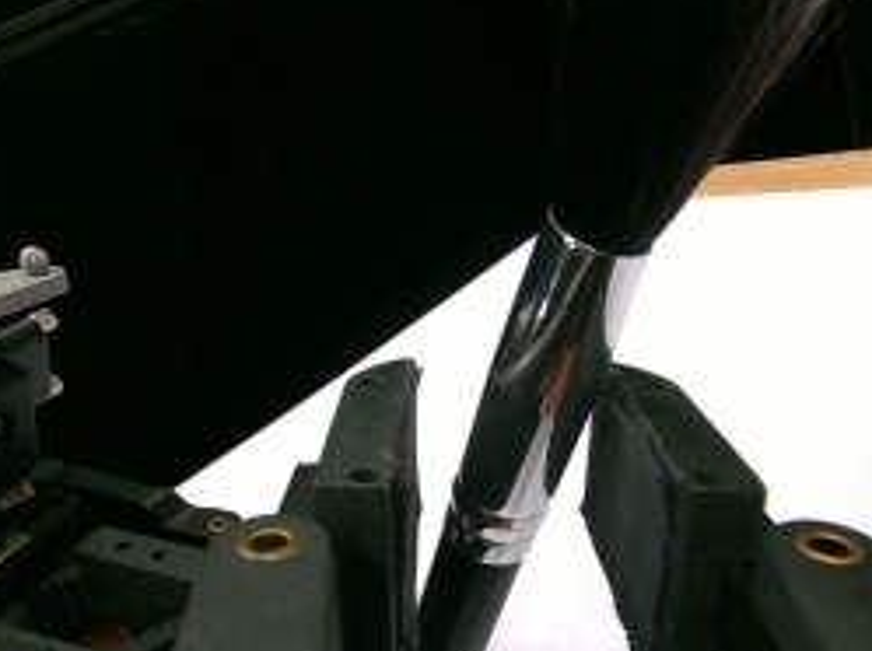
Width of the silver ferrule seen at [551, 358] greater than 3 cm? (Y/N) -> N
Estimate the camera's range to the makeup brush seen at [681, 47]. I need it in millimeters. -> Approximately 61 mm.
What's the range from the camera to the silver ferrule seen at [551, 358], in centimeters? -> About 8.4 cm from the camera.
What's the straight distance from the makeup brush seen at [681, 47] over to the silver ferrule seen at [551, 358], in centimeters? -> 3.4 cm or so.
